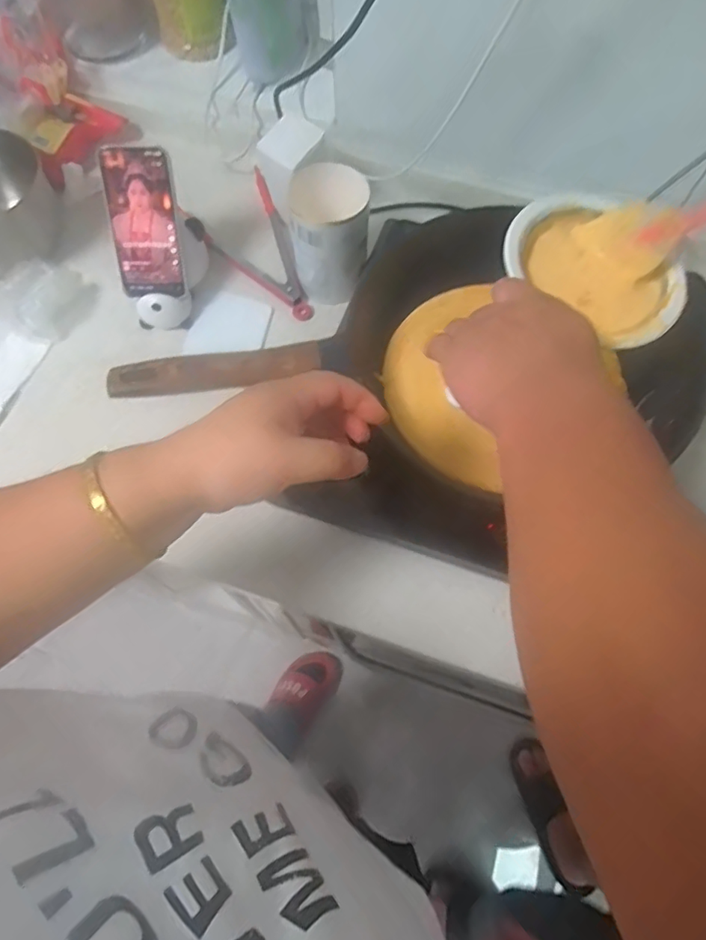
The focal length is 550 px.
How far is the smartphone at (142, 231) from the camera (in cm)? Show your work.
Edge pixels: (131, 146), (154, 294)
Actual size across the view ≈ 16.8 cm
Size in pixels = √((154 - 131)² + (294 - 146)²) = 150 px
Depth = focal length · actual size / size in pixels = 550 · 16.8 / 150 = 61.6 cm
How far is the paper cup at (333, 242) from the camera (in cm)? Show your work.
Edge pixels: (330, 161), (323, 305)
Actual size across the view ≈ 16.6 cm
Size in pixels = √((330 - 323)² + (305 - 161)²) = 144 px
Depth = focal length · actual size / size in pixels = 550 · 16.6 / 144 = 63.4 cm
